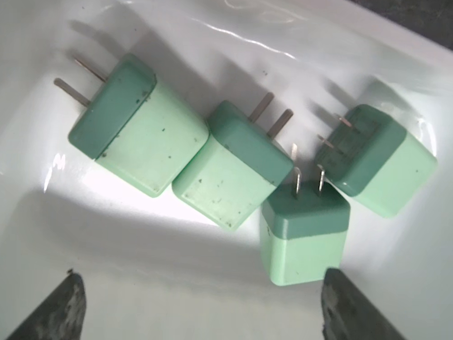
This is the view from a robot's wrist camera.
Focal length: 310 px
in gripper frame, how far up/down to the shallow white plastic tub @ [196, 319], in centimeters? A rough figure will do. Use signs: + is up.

-7

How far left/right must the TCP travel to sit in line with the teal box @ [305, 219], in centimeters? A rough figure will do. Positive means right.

5

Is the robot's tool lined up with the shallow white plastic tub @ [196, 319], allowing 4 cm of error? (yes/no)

no

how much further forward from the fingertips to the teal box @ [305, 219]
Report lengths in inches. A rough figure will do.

2

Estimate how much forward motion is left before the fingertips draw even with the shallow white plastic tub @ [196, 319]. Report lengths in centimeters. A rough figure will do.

4

